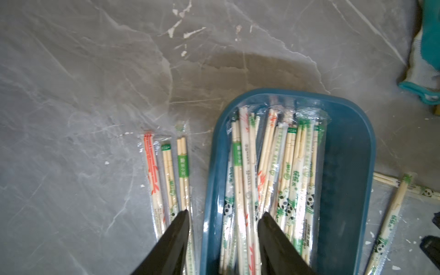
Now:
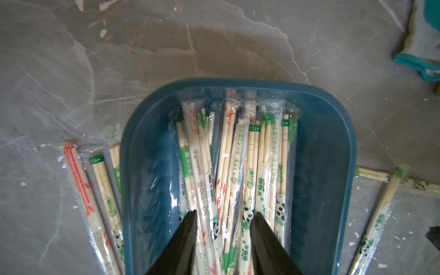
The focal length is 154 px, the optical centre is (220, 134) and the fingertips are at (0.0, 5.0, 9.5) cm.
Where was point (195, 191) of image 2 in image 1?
[242, 178]
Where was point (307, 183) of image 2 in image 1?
[332, 178]
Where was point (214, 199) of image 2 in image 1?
[257, 186]
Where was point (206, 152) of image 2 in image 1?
[254, 146]
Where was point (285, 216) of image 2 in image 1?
[314, 205]
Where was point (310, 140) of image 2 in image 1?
[334, 143]
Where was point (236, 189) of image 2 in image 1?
[273, 180]
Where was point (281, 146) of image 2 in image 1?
[313, 146]
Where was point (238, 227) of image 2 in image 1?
[273, 214]
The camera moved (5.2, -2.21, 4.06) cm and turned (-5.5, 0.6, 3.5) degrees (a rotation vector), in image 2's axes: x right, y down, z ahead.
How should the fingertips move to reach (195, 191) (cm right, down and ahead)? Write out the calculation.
Match in image 1: (242, 178)
Lens distortion: small
Corrected for the turn = (242, 178) rotated by (5.5, -0.6, -3.5) degrees = (242, 161)
Shift in x = 242 - 195 = 47 px
Pixels from centre = 242 - 220 = 22 px
Depth = (focal length * move right - pixels from centre * move ahead) / shift = (154 * 5.2 - 22 * 4.06) / 47 = (800.8 - 89.32) / 47 = 711.48 / 47 = 15.1 cm
Right of the camera ≈ -2.5 cm
Down from the camera ≈ 5.3 cm
Offset = (right, down, depth) - fingertips = (-2.5, 5.3, 15.1) - (0.0, 5.0, 9.5) = (-2.5, 0.3, 5.6) cm
Between the fingers? no
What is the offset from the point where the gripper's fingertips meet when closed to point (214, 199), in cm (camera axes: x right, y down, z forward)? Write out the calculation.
Match in image 1: (257, 186)
Lens distortion: small
Corrected for the turn = (257, 186) rotated by (5.5, -0.6, -3.5) degrees = (257, 168)
Shift in x = 257 - 214 = 43 px
Pixels from centre = 257 - 220 = 37 px
Depth = (focal length * move right - pixels from centre * move ahead) / shift = (154 * 5.2 - 37 * 4.06) / 43 = (800.8 - 150.22) / 43 = 650.58 / 43 = 15.1 cm
Right of the camera ≈ -0.6 cm
Down from the camera ≈ 6.0 cm
Offset = (right, down, depth) - fingertips = (-0.6, 6.0, 15.1) - (0.0, 5.0, 9.5) = (-0.6, 1.0, 5.6) cm
Between the fingers? no
